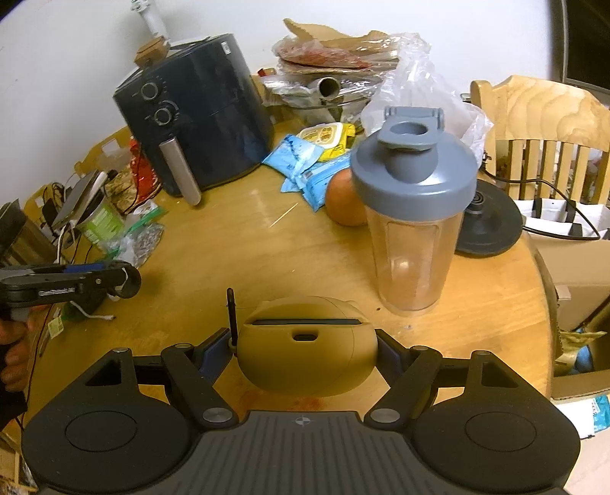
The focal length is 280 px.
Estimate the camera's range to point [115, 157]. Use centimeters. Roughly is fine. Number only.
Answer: 79
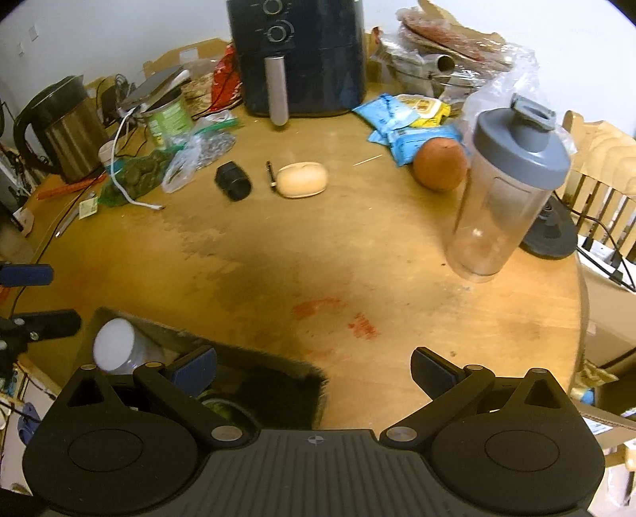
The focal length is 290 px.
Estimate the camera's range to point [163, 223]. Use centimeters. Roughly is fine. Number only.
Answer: 41
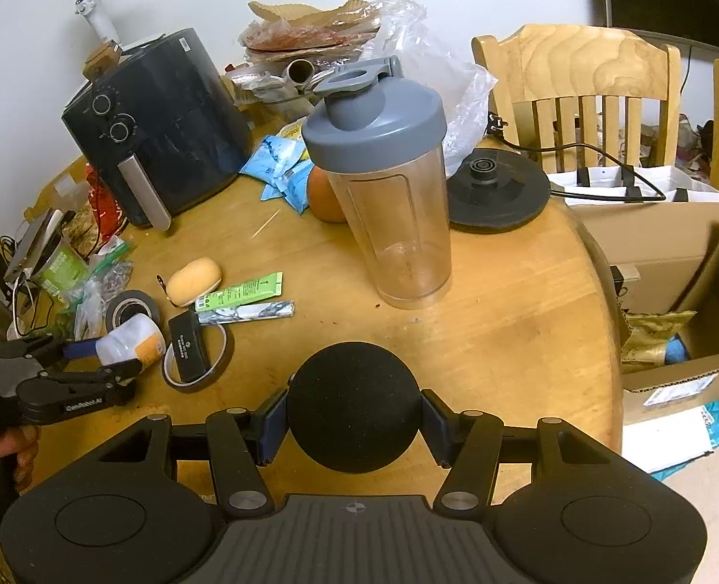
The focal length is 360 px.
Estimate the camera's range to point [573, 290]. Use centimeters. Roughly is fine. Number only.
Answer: 28
